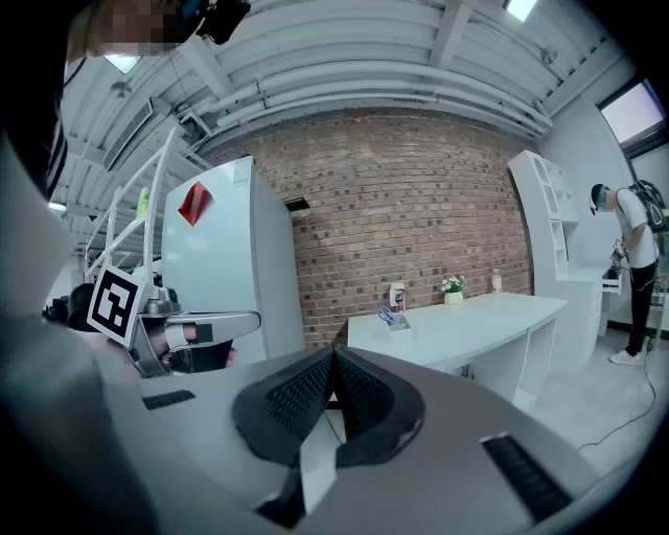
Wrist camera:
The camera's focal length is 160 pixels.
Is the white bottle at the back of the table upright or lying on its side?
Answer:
It is standing upright.
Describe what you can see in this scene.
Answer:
A gripper with dark textured fingers is in the foreground of a room with a brick wall and exposed white pipes on the ceiling. A white table holds a few small items, including a potted plant, and a tall white cabinet stands to the left with something red on it. A person wearing a cap and a backpack stands at the right, and part of another person is at the upper left.
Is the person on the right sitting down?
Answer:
No, they're standing.
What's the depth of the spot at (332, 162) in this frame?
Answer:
about 1060 mm
